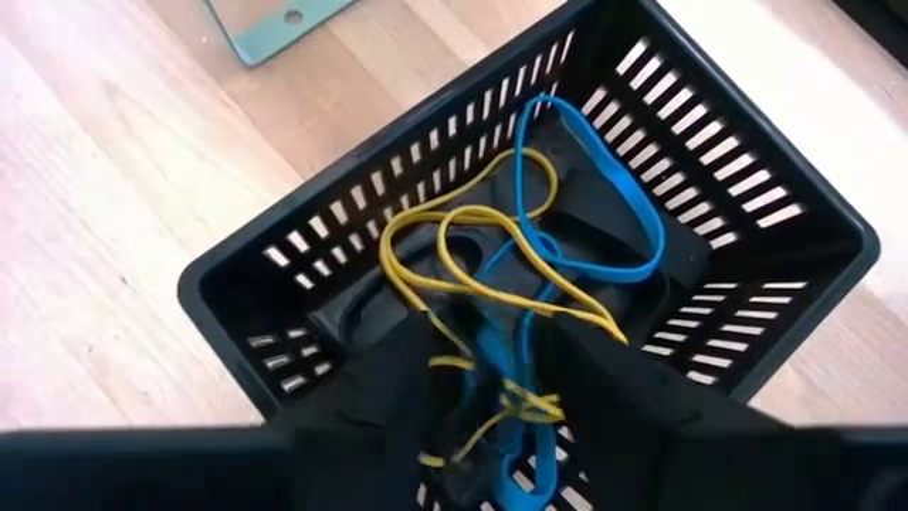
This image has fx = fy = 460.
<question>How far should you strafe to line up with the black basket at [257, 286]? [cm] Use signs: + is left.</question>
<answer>6.4</answer>
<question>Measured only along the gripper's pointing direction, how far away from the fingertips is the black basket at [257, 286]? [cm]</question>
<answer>2.0</answer>
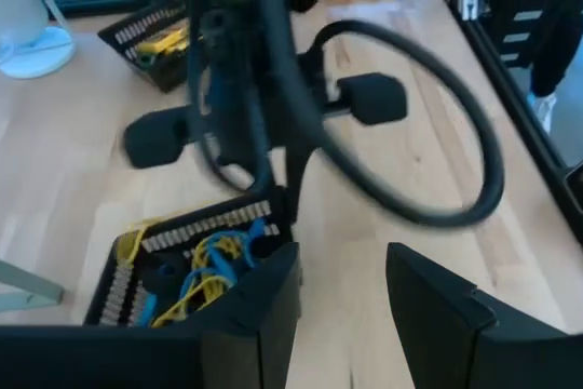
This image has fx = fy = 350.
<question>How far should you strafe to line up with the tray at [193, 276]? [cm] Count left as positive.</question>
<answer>10.4</answer>
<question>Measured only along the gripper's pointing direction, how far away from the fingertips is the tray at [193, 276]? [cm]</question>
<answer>14.7</answer>
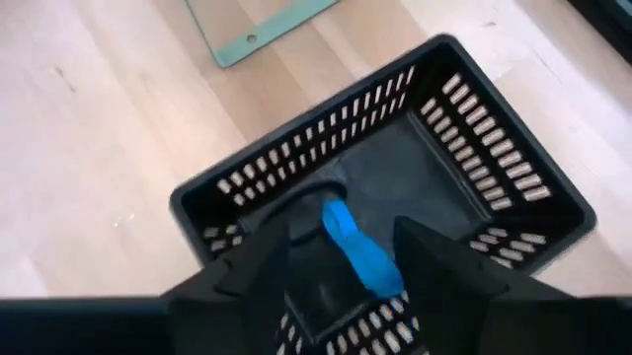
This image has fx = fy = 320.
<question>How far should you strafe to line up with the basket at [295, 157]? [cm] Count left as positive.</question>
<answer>2.1</answer>
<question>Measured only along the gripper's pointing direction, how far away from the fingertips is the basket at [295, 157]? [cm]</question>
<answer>6.6</answer>
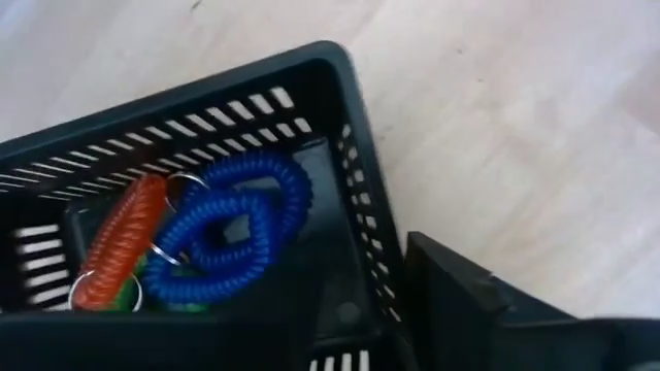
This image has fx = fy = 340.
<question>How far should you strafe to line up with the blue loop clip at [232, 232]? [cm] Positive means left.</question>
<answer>5.3</answer>
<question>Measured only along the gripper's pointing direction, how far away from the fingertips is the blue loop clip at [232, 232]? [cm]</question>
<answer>3.0</answer>
